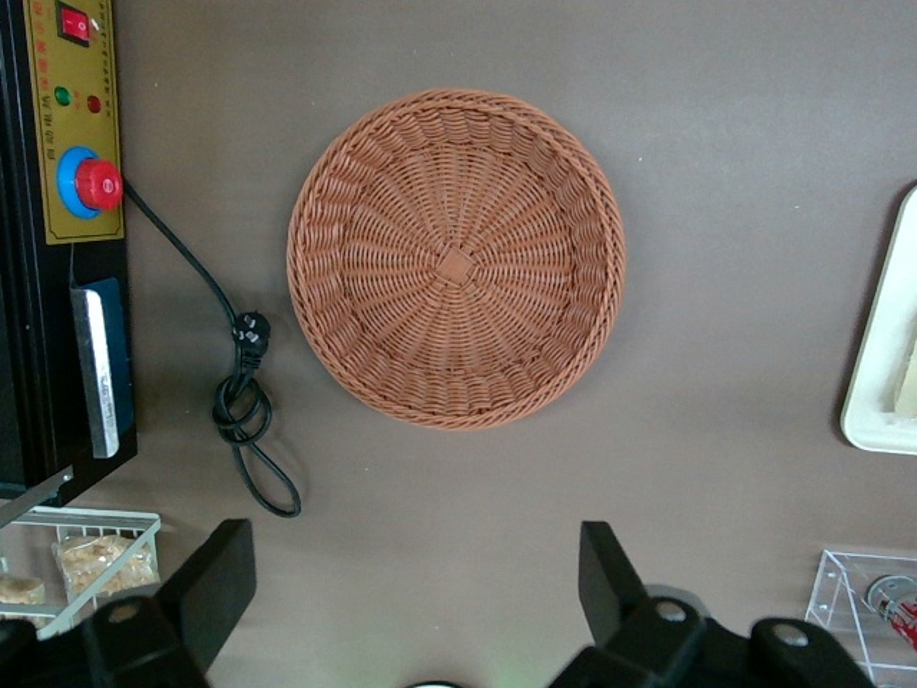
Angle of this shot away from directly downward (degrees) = 15
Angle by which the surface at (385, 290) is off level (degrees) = 1
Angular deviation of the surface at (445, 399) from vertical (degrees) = 39
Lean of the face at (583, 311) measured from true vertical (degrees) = 29
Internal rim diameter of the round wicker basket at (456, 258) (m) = 0.268
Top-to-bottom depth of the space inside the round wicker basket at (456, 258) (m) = 0.045
